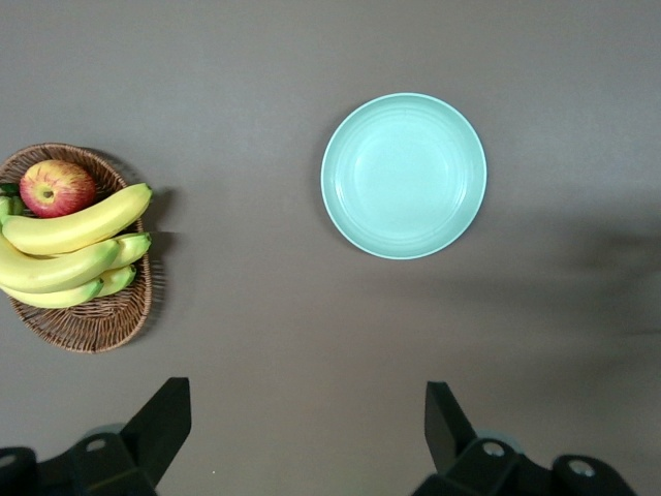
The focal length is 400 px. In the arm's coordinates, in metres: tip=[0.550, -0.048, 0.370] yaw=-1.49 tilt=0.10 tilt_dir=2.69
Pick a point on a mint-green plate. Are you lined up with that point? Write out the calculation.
Mint-green plate: pixel (405, 164)
Going straight down, the gripper lands at: (339, 251)
Gap right in the picture ~ 0.084 m
Gap up in the picture ~ 0.111 m
Picture right, in the arm's axes = (cos(yaw), sin(yaw)) = (cos(-1.49), sin(-1.49)) = (0.081, -0.997)
Picture up, in the arm's axes = (-sin(yaw), cos(yaw)) = (0.997, 0.081)
Move = gap right * picture right + gap up * picture up = 0.084 * (0.081, -0.997) + 0.111 * (0.997, 0.081) = (0.117, -0.075) m
Goal = tip + move = (0.550, -0.048) + (0.117, -0.075) = (0.667, -0.123) m
Distance to move = sqrt(0.117**2 + (-0.075)**2) = 0.139 m
Lined up (within 0.02 m)? 0.139 >= 0.02, so no
